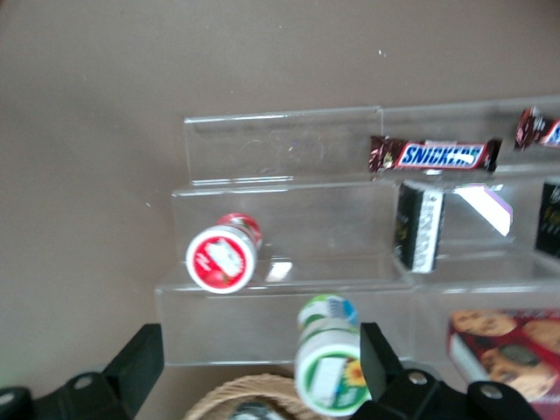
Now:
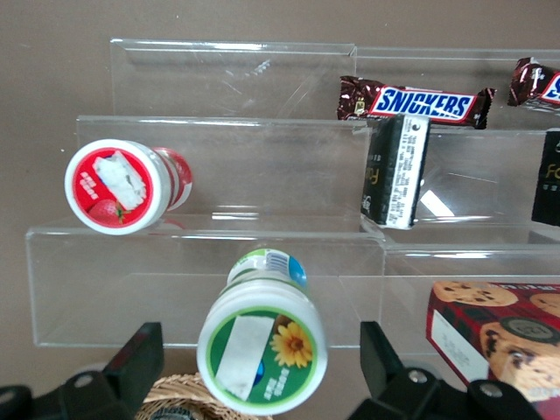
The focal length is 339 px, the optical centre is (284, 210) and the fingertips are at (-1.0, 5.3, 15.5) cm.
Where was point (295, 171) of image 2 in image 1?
[339, 223]
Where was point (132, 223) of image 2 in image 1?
[234, 285]
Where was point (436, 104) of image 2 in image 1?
[451, 155]
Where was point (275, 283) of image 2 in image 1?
[341, 333]
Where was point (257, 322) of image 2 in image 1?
[334, 361]
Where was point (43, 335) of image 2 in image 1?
[171, 358]
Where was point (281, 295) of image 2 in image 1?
[347, 343]
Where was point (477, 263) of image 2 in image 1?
[486, 297]
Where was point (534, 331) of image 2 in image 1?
[520, 356]
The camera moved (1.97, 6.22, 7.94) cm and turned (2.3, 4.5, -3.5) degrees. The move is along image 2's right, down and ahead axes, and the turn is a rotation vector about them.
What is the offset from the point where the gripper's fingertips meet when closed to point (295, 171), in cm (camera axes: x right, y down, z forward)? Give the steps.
In image 1: (339, 223)
Lens distortion: small
With the camera's turn undone = (339, 223) rotated by (-2.3, -4.5, 3.5) degrees = (311, 239)
Parallax in y = 239 - 171 = 68 px
Pixels from centre = 239 - 210 = 29 px
Depth = (focal length * move down - pixels from centre * move ahead) / parallax = (339 * 6.22 - 29 * 7.94) / 68 = (2108.58 - 230.26) / 68 = 1878.32 / 68 = 27.6 cm
Right of the camera = (x - centre x) * depth / focal length = (295 - 284) * 27.6 / 339 = 0.9 cm
Down from the camera = (y - centre y) * depth / focal length = (171 - 210) * 27.6 / 339 = -3.2 cm
From the fingertips = (right, down, depth) - fingertips = (0.9, -3.2, 27.6) - (-1.0, 5.3, 15.5) = (1.9, -8.5, 12.1) cm
Would closing now pinch that exact spot? no
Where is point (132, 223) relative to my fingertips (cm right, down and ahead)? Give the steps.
In image 1: (234, 285)
Lens distortion: small
With the camera's turn undone = (234, 285) rotated by (-2.3, -4.5, 3.5) degrees = (201, 297)
Parallax in y = 297 - 223 = 74 px
Pixels from centre = 297 - 210 = 87 px
Depth = (focal length * move down - pixels from centre * move ahead) / parallax = (339 * 6.22 - 87 * 7.94) / 74 = (2108.58 - 690.78) / 74 = 1417.8 / 74 = 19.2 cm
Right of the camera = (x - centre x) * depth / focal length = (132 - 284) * 19.2 / 339 = -8.6 cm
Down from the camera = (y - centre y) * depth / focal length = (223 - 210) * 19.2 / 339 = 0.7 cm
From the fingertips = (right, down, depth) - fingertips = (-8.6, 0.7, 19.2) - (-1.0, 5.3, 15.5) = (-7.6, -4.6, 3.7) cm
Would closing now pinch that exact spot? no
